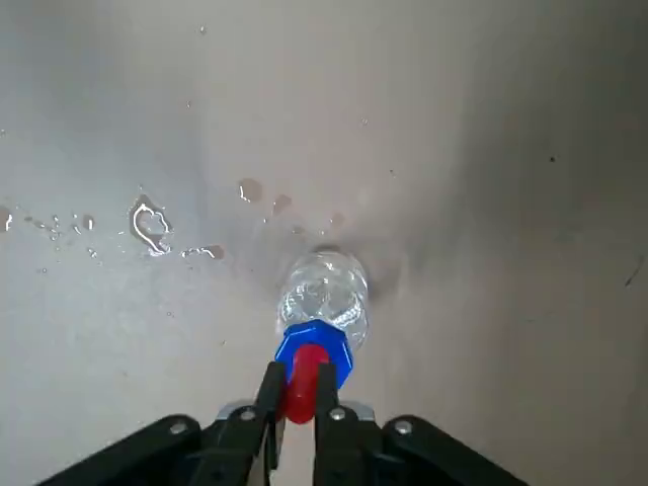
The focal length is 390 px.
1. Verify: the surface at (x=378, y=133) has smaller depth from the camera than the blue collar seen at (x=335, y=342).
No
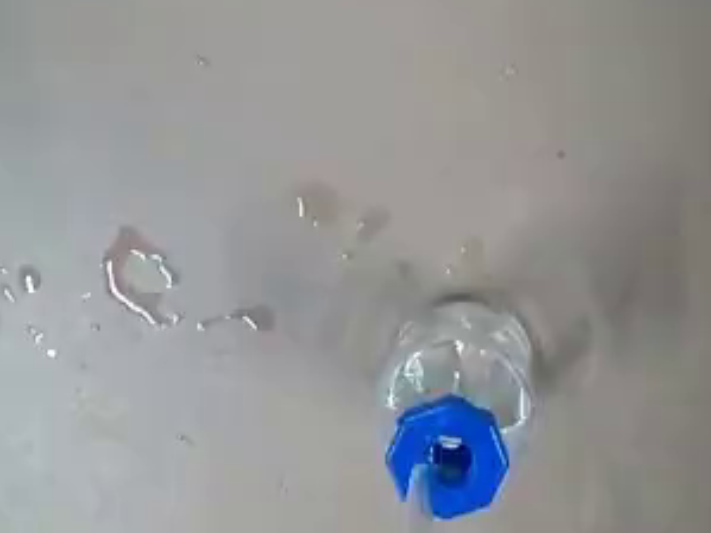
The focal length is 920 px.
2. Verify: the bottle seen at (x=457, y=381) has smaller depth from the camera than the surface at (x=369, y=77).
Yes
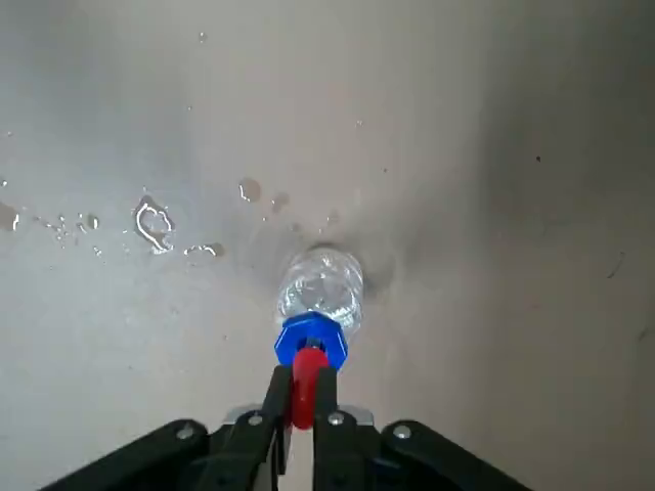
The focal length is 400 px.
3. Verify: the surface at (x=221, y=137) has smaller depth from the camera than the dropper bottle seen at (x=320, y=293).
No
